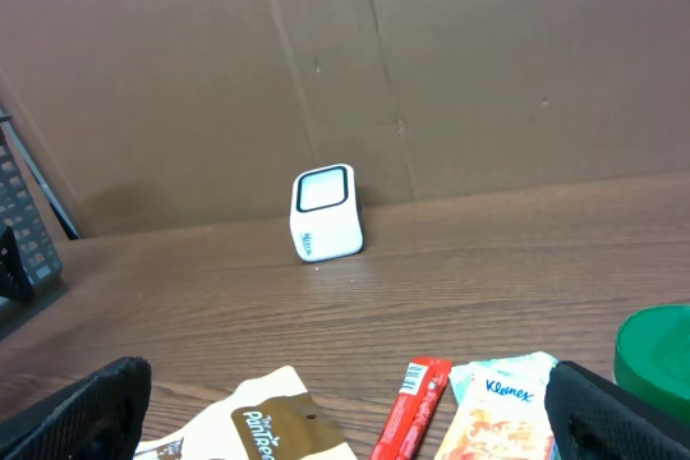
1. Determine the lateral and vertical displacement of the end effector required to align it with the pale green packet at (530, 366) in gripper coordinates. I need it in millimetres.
right: 113, down: 116
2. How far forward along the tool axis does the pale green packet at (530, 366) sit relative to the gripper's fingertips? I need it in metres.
0.13
